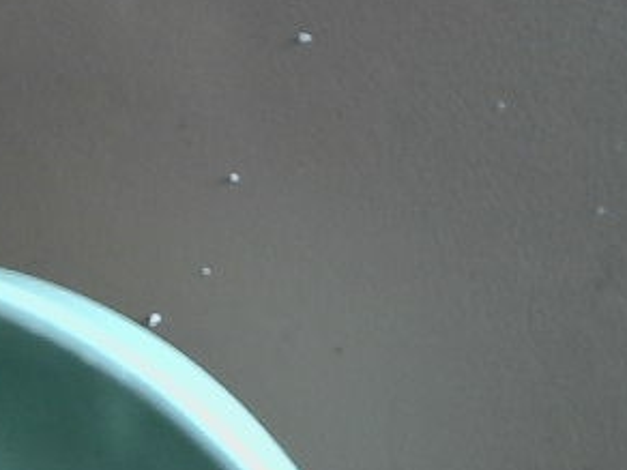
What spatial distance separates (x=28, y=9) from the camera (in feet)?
0.51

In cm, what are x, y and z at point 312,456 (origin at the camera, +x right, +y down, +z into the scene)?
(0.0, 3.5, 16.1)

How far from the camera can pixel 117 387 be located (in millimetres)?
153

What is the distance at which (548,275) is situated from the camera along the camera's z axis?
0.504 ft

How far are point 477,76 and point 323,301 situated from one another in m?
0.04

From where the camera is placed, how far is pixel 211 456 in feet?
0.50

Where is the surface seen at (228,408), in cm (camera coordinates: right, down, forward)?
(-1.3, 2.7, 15.9)

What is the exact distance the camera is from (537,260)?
15.3 cm

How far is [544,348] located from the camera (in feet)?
0.51

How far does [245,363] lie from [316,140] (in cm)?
3.7

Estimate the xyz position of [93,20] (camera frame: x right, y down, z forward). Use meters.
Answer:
(-0.035, -0.034, 0.154)

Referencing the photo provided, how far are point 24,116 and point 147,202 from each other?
25mm

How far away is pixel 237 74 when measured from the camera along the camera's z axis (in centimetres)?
15.4

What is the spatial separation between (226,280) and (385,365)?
0.03 meters

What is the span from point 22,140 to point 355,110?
0.178 ft

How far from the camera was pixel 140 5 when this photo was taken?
0.503 ft

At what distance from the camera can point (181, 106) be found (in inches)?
6.10

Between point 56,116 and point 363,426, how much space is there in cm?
6.9
